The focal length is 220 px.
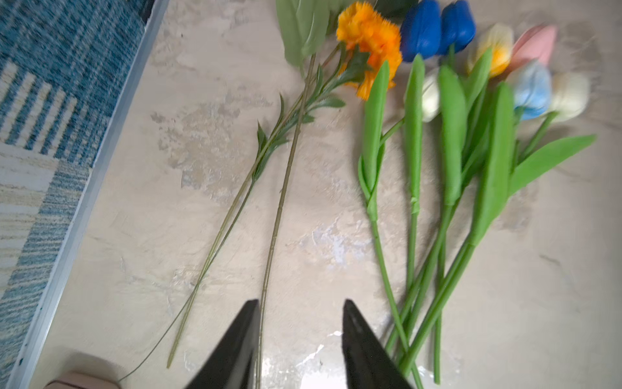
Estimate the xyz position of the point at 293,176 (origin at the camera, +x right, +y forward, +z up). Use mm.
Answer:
(-6, 221, 11)

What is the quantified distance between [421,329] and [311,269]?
0.322 feet

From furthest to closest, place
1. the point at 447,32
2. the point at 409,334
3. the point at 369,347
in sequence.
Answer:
the point at 447,32 > the point at 409,334 > the point at 369,347

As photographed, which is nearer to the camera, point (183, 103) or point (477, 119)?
point (477, 119)

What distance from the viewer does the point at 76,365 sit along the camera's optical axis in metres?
0.205

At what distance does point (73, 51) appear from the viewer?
244mm

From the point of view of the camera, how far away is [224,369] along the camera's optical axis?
61mm

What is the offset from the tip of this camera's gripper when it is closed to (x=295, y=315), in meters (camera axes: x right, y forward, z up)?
(-0.003, 0.106, -0.059)

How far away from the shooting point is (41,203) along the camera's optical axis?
0.248m

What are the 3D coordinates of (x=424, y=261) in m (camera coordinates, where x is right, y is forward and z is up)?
(0.115, 0.199, -0.063)

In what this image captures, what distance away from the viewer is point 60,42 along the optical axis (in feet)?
0.761

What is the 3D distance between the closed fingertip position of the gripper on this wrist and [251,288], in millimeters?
127

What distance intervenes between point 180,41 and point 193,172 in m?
0.152

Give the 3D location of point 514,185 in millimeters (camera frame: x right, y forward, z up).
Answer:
(189, 190, 2)

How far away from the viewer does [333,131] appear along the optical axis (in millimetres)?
226

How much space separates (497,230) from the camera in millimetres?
200

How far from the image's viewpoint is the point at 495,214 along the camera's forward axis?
0.554 ft

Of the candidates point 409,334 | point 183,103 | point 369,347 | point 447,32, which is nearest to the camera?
point 369,347

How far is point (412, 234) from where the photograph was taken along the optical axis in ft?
0.648

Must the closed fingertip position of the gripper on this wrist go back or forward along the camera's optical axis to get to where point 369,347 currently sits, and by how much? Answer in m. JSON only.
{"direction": "back", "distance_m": 0.028}

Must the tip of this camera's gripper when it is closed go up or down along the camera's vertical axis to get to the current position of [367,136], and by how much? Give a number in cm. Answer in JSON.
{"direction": "up", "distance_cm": 9.2}

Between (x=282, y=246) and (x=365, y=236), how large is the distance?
7.9 cm

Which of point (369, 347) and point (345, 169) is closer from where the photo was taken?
point (369, 347)

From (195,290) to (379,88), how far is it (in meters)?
0.232

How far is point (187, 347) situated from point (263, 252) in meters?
0.106

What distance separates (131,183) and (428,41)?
0.309 metres

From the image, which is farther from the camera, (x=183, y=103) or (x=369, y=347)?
(x=183, y=103)
